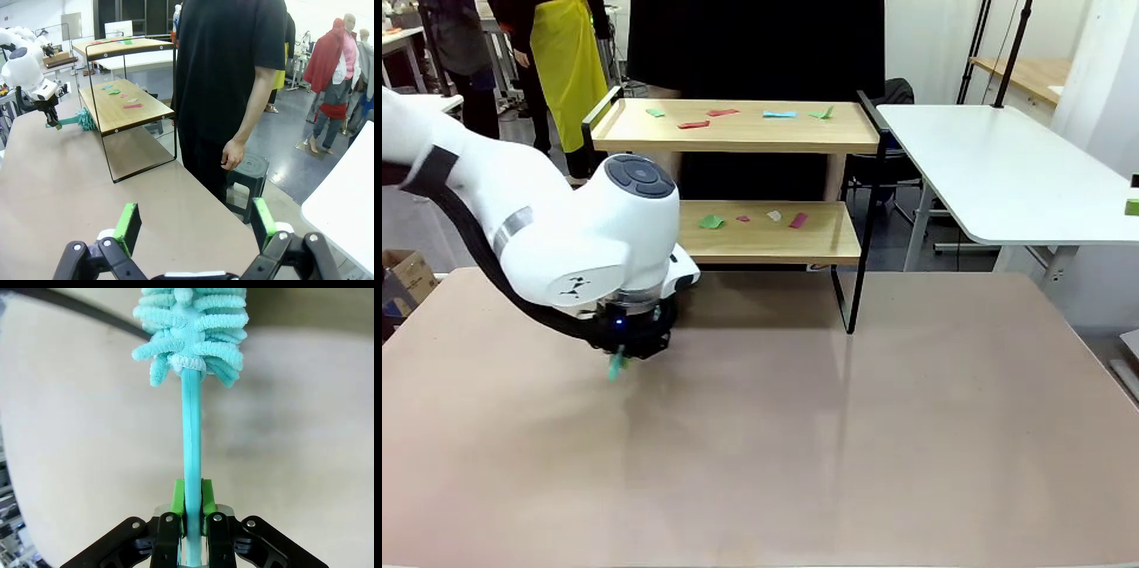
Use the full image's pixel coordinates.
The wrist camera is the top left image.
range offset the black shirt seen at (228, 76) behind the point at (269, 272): 54cm.
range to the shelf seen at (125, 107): 58cm.
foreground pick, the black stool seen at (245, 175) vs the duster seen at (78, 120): The duster.
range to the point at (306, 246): 8cm.
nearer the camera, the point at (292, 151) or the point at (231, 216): The point at (231, 216).
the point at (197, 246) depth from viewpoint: 40cm.
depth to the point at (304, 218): 45cm.
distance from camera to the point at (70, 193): 51cm.
